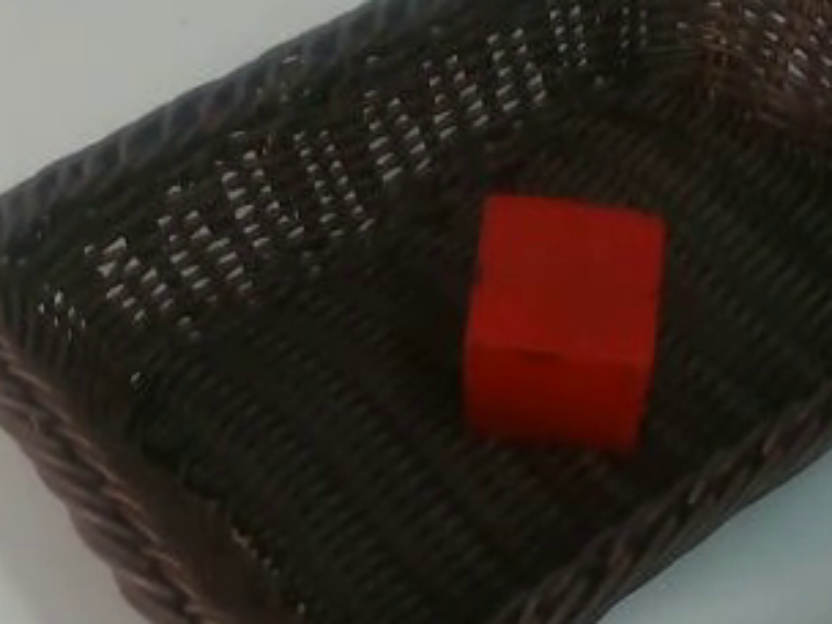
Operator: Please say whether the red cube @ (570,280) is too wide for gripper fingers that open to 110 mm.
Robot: No
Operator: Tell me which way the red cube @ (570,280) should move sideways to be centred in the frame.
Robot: Left
